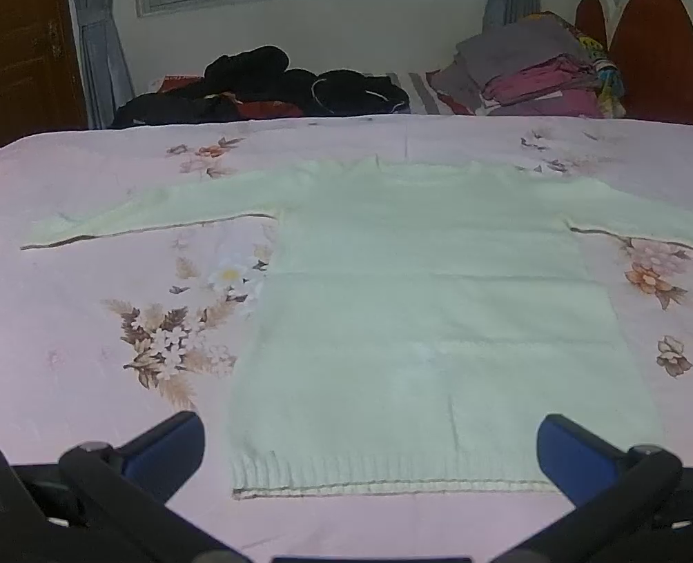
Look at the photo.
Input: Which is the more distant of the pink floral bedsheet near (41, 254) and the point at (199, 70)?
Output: The point at (199, 70)
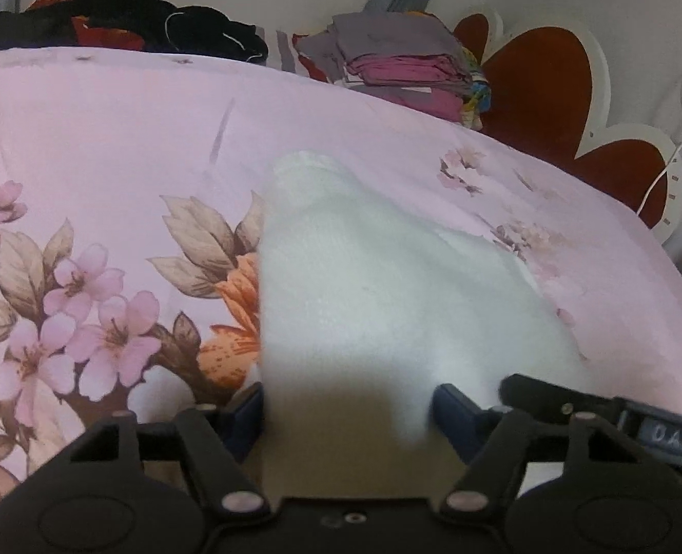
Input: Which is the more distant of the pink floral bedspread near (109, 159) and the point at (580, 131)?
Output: The point at (580, 131)
